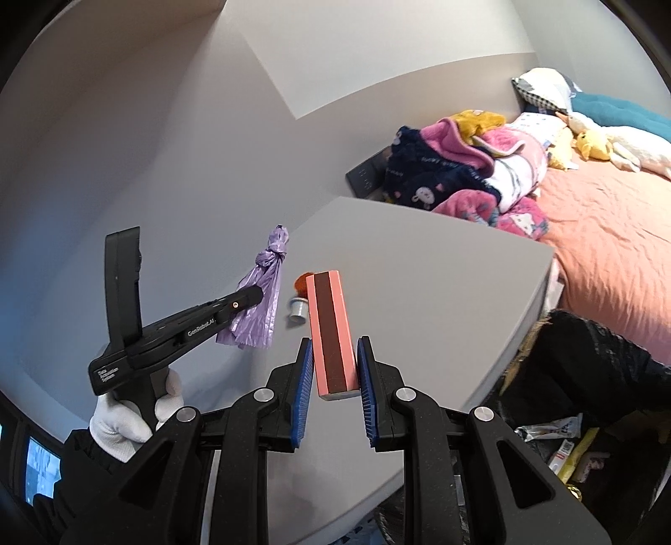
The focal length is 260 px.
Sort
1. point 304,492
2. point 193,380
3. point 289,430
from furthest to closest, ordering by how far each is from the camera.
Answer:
1. point 193,380
2. point 304,492
3. point 289,430

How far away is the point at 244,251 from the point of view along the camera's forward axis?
21.46 inches

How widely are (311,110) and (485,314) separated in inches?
21.37

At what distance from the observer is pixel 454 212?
0.435 metres

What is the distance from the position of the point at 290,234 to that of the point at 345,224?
0.497 ft

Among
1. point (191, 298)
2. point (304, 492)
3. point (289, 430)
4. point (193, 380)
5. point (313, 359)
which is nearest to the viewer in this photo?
point (289, 430)

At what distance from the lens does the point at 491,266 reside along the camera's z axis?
273 mm

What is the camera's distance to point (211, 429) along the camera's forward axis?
2.51 inches

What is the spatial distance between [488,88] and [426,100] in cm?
55.3

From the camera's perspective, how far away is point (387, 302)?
31.5cm

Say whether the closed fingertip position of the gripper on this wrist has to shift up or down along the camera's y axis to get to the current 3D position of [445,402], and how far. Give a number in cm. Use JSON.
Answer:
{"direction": "down", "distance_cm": 7.1}

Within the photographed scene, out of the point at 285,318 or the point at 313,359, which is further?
the point at 285,318

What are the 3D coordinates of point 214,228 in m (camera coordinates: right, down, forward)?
(-0.255, -0.113, 0.489)

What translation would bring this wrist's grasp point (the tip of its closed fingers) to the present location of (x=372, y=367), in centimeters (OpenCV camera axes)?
(1.3, -0.4, -3.4)

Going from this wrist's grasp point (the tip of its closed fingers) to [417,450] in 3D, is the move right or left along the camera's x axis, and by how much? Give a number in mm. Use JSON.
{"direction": "right", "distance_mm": 19}

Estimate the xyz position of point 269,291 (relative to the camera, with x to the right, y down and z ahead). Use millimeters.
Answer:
(-68, 9, 255)

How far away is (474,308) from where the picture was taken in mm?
250

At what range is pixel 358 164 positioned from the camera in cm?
61.4

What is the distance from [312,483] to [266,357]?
0.192 m

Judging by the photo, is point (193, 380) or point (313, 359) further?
point (193, 380)

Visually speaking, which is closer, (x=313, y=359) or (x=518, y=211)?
(x=313, y=359)

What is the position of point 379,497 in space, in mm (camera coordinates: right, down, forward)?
(43, 215, 188)

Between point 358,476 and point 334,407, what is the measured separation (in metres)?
0.082

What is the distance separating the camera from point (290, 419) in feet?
0.233

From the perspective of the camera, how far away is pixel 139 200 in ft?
1.231

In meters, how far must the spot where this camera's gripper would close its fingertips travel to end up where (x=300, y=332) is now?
0.228

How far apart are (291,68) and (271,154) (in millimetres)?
223
